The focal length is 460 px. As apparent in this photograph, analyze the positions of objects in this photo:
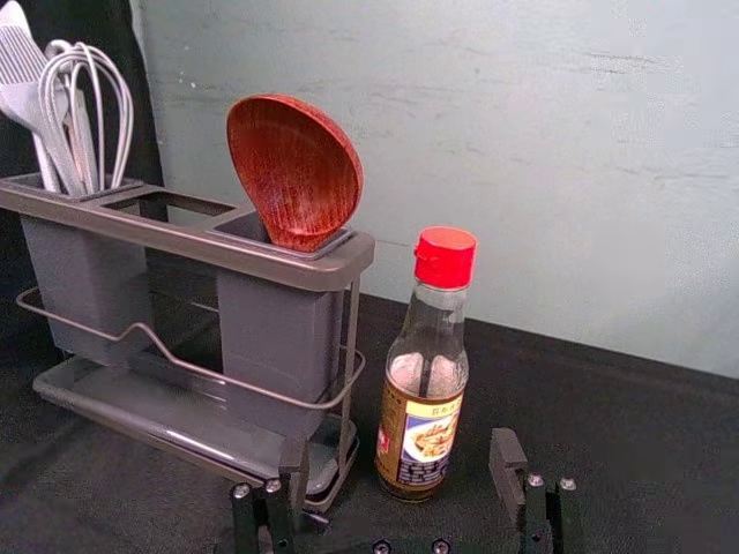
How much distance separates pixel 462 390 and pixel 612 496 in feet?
0.483

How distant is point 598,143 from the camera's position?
657 millimetres

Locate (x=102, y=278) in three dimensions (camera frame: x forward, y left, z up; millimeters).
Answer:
(282, 167, 0)

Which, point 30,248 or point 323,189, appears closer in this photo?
point 323,189

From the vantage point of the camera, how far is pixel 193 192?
0.914 m

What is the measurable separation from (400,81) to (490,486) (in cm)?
60.5

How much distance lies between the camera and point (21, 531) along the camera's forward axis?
0.791ft

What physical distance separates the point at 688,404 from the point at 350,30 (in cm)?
65.7

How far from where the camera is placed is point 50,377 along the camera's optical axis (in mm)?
328

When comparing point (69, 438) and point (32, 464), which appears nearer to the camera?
point (32, 464)

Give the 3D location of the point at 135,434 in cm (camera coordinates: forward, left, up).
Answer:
(29.9, 15.5, -10.4)

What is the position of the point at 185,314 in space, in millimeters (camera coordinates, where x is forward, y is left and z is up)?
(450, 182, -36)

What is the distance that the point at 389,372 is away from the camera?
0.257 metres

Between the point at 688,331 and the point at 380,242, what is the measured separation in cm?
52.7

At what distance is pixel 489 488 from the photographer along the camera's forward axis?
29.7 centimetres

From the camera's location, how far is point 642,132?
633 millimetres

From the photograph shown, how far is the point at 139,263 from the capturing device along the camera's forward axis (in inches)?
11.93

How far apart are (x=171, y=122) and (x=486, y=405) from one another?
0.794 metres

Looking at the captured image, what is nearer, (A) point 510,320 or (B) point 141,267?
(B) point 141,267

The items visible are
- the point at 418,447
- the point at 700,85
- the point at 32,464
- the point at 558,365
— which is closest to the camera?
the point at 418,447

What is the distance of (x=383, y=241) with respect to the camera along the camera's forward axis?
32.58 inches

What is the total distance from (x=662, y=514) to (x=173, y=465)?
12.41 inches

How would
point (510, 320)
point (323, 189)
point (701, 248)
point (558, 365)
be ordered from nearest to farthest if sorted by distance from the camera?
point (323, 189)
point (558, 365)
point (701, 248)
point (510, 320)
